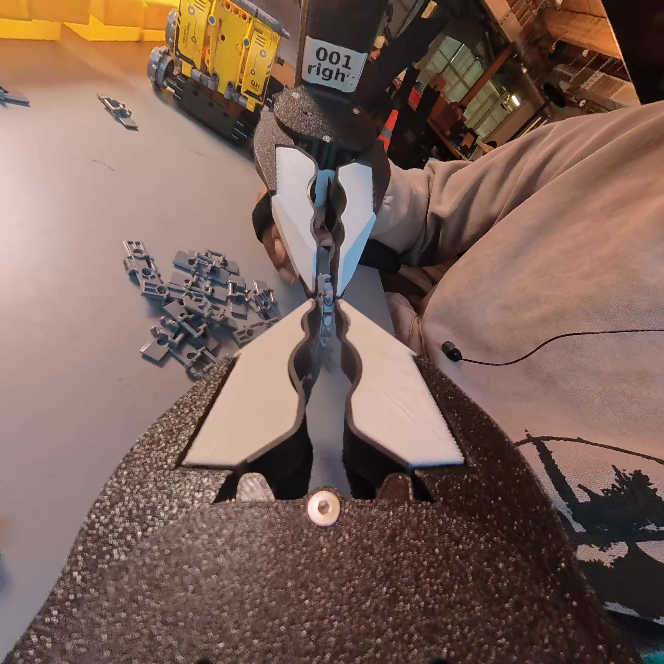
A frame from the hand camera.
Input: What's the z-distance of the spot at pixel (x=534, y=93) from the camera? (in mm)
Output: Approximately 4828 millimeters.
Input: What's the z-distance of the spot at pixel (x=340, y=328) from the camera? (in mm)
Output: Approximately 127 millimeters.
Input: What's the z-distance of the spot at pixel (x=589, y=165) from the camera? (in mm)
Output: Approximately 245 millimeters.
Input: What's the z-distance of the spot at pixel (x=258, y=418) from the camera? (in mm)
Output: Approximately 74 millimeters.
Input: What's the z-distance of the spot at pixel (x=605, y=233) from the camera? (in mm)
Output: Approximately 220 millimeters.
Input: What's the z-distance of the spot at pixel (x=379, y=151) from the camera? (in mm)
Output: Approximately 199 millimeters.
